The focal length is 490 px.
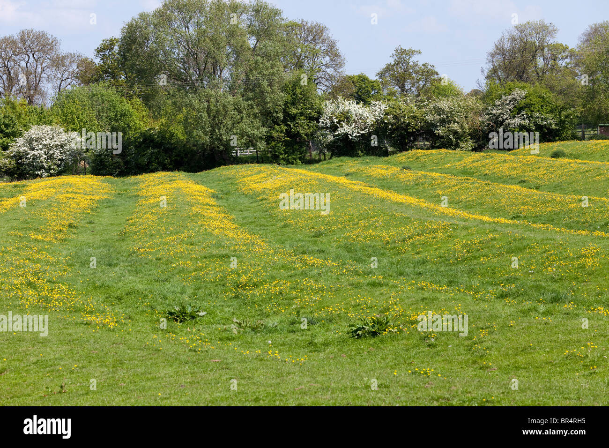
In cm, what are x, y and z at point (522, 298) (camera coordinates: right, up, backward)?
(839, -286, -1891)

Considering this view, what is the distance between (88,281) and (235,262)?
7.09 meters

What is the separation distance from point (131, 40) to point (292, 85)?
26120 millimetres

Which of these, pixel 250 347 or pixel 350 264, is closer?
pixel 250 347

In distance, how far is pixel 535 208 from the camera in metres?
32.2

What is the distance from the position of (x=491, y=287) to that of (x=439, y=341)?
235 inches

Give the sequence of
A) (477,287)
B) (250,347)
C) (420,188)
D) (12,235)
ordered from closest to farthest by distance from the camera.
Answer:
(250,347)
(477,287)
(12,235)
(420,188)

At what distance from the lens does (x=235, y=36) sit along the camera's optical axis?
7844 cm

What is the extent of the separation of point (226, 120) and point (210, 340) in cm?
5972

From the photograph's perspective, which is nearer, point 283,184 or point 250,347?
point 250,347

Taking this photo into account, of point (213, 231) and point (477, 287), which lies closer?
point (477, 287)

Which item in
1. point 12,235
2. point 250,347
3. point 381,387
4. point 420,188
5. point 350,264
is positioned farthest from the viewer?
point 420,188

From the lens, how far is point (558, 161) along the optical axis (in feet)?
153

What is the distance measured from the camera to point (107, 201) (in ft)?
161

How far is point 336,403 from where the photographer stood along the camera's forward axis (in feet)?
33.7

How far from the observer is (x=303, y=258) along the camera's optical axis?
85.4 ft

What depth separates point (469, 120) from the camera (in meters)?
72.3

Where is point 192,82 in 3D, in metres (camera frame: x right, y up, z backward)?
(-17.76, 22.52, -78.12)

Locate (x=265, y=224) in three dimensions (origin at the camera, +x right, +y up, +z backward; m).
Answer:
(-2.87, -0.02, -36.09)

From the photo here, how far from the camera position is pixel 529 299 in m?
18.7

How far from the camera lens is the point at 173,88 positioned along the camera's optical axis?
77375 mm

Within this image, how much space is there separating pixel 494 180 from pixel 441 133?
26.6 m
